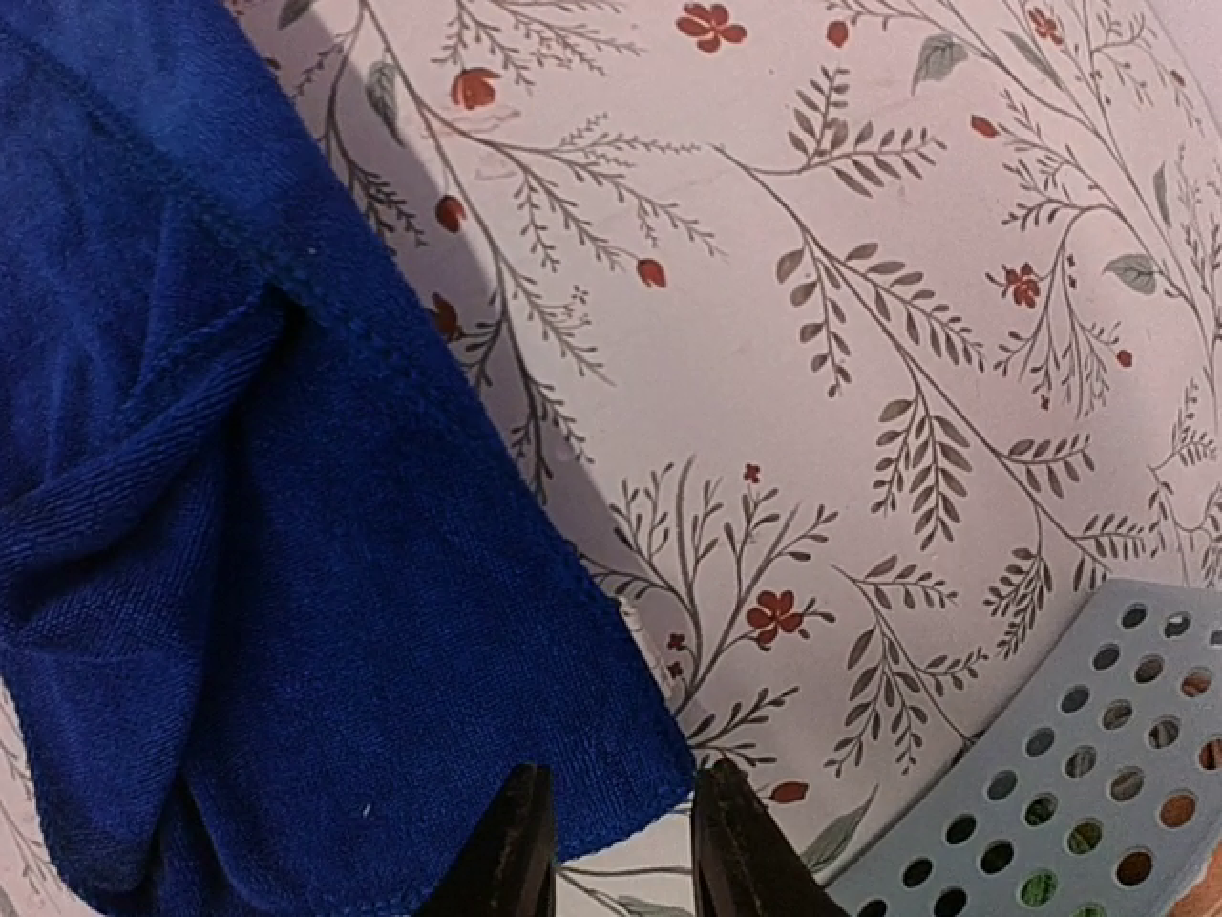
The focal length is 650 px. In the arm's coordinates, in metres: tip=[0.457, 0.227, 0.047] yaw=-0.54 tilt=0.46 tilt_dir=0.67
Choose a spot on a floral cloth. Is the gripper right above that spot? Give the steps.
Floral cloth: pixel (825, 295)
Where the gripper would land: (591, 702)
Gap right in the image ≈ 0.057 m
Gap up in the image ≈ 0.087 m
Image right, in the arm's axes = (cos(yaw), sin(yaw)) = (cos(-0.54), sin(-0.54)) = (0.858, -0.514)
Image up, in the arm's axes = (-sin(yaw), cos(yaw)) = (0.514, 0.858)
Move = gap right × image right + gap up × image up = 0.057 × (0.858, -0.514) + 0.087 × (0.514, 0.858) = (0.094, 0.045) m
Target = tip + move = (0.457, 0.227) + (0.094, 0.045) = (0.551, 0.272) m
Length of the move = √(0.094² + 0.045²) = 0.104 m
Lined up (within 0.02 m)? 0.104 ≥ 0.02, so no
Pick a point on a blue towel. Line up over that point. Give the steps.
Blue towel: pixel (298, 616)
Where the gripper would land: (591, 702)
Gap right in the image ≈ -0.060 m
Gap up in the image ≈ 0.020 m
Image right, in the arm's axes = (cos(yaw), sin(yaw)) = (cos(-0.54), sin(-0.54)) = (0.858, -0.514)
Image up, in the arm's axes = (-sin(yaw), cos(yaw)) = (0.514, 0.858)
Move = gap right × image right + gap up × image up = -0.060 × (0.858, -0.514) + 0.020 × (0.514, 0.858) = (-0.041, 0.048) m
Target = tip + move = (0.457, 0.227) + (-0.041, 0.048) = (0.416, 0.275) m
Length of the move = √((-0.041)² + 0.048²) = 0.063 m
Lined up before moving (within 0.02 m)? 0.063 ≥ 0.02, so no
